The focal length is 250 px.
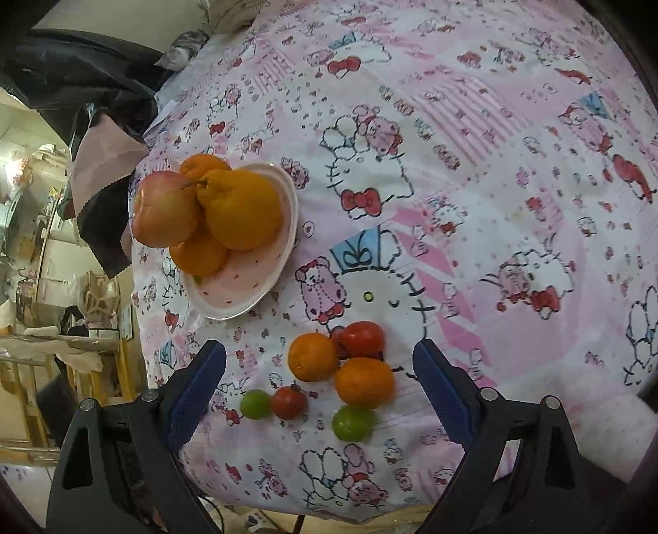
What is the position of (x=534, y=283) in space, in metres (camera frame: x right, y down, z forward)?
(0.155, 0.008, 0.133)

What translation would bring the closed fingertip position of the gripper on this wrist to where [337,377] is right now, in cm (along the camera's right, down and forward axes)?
(1.4, 4.5, 5.5)

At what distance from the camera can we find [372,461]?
0.551ft

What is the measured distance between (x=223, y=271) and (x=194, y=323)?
0.09m

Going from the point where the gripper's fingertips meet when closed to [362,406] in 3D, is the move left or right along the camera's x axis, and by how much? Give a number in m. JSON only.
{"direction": "right", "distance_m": 0.032}

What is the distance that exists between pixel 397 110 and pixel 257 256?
22.7cm

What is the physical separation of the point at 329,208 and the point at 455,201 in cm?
12.4

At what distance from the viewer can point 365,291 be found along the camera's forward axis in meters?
0.21

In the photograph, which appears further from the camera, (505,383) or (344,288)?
(344,288)

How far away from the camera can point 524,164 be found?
0.472 ft

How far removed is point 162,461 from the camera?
41mm

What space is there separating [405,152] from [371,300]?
14.4 cm

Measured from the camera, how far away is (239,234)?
239mm

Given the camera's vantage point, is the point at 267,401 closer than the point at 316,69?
Yes

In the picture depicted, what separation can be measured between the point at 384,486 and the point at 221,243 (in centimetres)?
30.5

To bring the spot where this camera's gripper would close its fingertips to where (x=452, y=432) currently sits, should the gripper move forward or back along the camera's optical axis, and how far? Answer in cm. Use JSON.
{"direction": "back", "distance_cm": 6.4}

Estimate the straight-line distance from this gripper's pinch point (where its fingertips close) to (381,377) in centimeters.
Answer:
7.1

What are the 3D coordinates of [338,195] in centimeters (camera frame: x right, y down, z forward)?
(2.0, -7.9, 24.9)

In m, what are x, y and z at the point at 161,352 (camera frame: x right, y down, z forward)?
(-0.258, 0.130, 0.343)

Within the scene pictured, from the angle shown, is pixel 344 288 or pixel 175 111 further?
pixel 175 111

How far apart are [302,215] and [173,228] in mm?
132

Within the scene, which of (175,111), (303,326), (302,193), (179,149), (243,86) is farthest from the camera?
(175,111)

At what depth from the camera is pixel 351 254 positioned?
22.8cm

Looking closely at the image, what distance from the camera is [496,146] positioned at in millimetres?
159

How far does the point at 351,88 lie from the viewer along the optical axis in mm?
251

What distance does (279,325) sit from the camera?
25.4 cm

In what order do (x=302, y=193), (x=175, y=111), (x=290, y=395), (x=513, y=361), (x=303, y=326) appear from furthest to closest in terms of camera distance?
(x=175, y=111), (x=302, y=193), (x=303, y=326), (x=290, y=395), (x=513, y=361)
